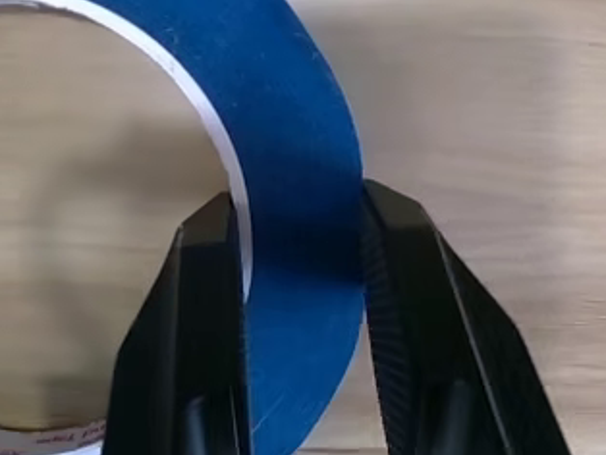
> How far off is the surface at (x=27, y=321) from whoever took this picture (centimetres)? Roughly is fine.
About 16cm from the camera.
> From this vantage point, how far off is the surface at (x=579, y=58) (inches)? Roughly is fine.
I'd estimate 6in.
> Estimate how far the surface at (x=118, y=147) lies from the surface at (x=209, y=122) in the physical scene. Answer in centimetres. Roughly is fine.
My estimate is 3cm.
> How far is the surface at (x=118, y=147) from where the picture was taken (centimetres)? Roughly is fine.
Roughly 15cm.
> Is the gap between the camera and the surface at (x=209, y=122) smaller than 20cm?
yes
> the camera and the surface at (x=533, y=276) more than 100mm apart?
yes
